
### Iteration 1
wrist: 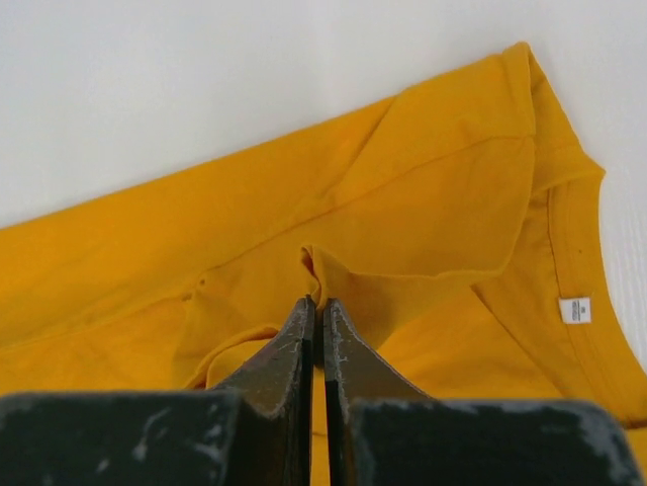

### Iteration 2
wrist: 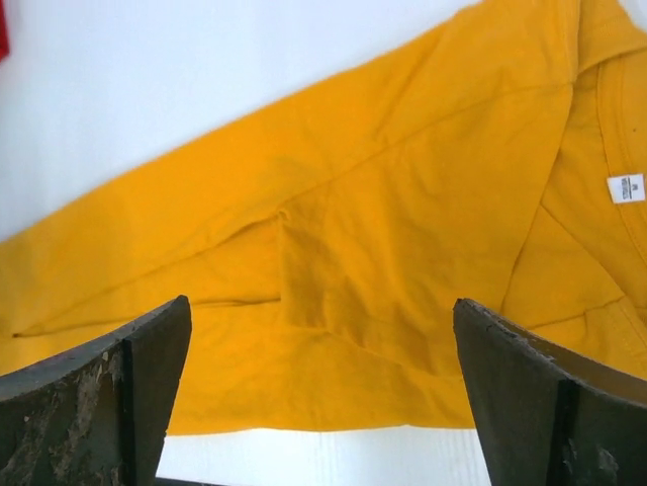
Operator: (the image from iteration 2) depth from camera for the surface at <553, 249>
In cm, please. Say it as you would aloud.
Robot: Twenty-four centimetres.
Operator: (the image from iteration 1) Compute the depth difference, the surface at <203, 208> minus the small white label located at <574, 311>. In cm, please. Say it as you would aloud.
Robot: Four centimetres.
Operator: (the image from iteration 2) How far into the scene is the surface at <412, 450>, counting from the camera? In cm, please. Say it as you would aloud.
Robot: Twenty-seven centimetres.
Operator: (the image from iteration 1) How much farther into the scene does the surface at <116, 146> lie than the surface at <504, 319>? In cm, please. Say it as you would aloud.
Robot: Five centimetres.
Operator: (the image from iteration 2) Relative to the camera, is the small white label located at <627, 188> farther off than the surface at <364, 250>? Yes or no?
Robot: No.
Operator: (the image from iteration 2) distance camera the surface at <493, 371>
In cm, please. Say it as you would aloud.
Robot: Eleven centimetres.
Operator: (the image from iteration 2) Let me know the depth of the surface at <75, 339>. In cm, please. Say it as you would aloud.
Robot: Forty-three centimetres.
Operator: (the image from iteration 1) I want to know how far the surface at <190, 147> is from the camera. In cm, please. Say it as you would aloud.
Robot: Twenty-eight centimetres.
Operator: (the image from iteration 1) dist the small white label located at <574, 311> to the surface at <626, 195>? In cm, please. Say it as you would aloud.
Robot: Seven centimetres.
